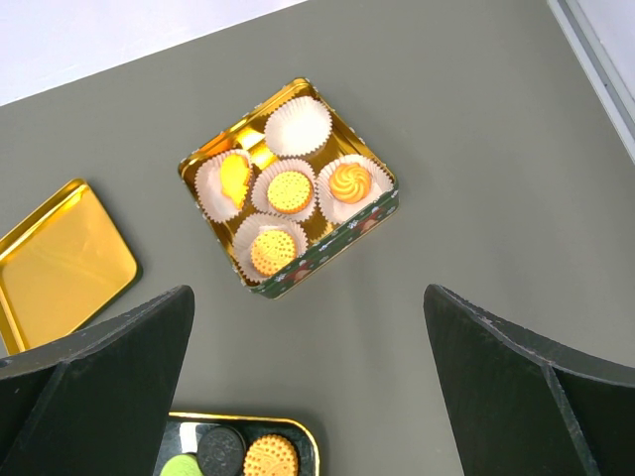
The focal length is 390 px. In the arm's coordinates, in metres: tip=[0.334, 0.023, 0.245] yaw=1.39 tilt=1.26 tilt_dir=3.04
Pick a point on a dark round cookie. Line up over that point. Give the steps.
Dark round cookie: pixel (221, 446)
Spot straight below the gripper: (370, 354)
Gap right in the picture ≈ -0.135 m
Gap up in the picture ≈ -0.079 m
Picture right, in the arm's axes = (cos(yaw), sin(yaw)) = (cos(1.39), sin(1.39)) = (0.180, 0.984)
Picture up, in the arm's axes = (-sin(yaw), cos(yaw)) = (-0.984, 0.180)
Move = gap right · picture right + gap up · picture up = -0.135 · (0.180, 0.984) + (-0.079) · (-0.984, 0.180) = (0.053, -0.147) m
New position = tip + move = (0.334, 0.023) + (0.053, -0.147) = (0.387, -0.124) m
Distance to move = √(0.053² + (-0.147)²) = 0.156 m
Already lined up (within 0.02 m)? 0.156 ≥ 0.02, so no
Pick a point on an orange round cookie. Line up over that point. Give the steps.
Orange round cookie: pixel (272, 456)
Spot straight below the gripper: (370, 354)
Gap right in the picture ≈ -0.088 m
Gap up in the picture ≈ -0.086 m
Picture right, in the arm's axes = (cos(yaw), sin(yaw)) = (cos(1.39), sin(1.39)) = (0.180, 0.984)
Picture up, in the arm's axes = (-sin(yaw), cos(yaw)) = (-0.984, 0.180)
Move = gap right · picture right + gap up · picture up = -0.088 · (0.180, 0.984) + (-0.086) · (-0.984, 0.180) = (0.069, -0.102) m
New position = tip + move = (0.334, 0.023) + (0.069, -0.102) = (0.403, -0.079) m
Distance to move = √(0.069² + (-0.102)²) = 0.123 m
Already lined up (within 0.02 m)? 0.123 ≥ 0.02, so no
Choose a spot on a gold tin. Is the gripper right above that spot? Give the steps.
Gold tin: pixel (66, 262)
Spot straight below the gripper: (370, 354)
Gap right in the picture ≈ -0.364 m
Gap up in the picture ≈ 0.115 m
Picture right, in the arm's axes = (cos(yaw), sin(yaw)) = (cos(1.39), sin(1.39)) = (0.180, 0.984)
Picture up, in the arm's axes = (-sin(yaw), cos(yaw)) = (-0.984, 0.180)
Move = gap right · picture right + gap up · picture up = -0.364 · (0.180, 0.984) + 0.115 · (-0.984, 0.180) = (-0.179, -0.337) m
New position = tip + move = (0.334, 0.023) + (-0.179, -0.337) = (0.155, -0.314) m
Distance to move = √((-0.179)² + (-0.337)²) = 0.382 m
Lined up (within 0.02 m)? 0.382 ≥ 0.02, so no
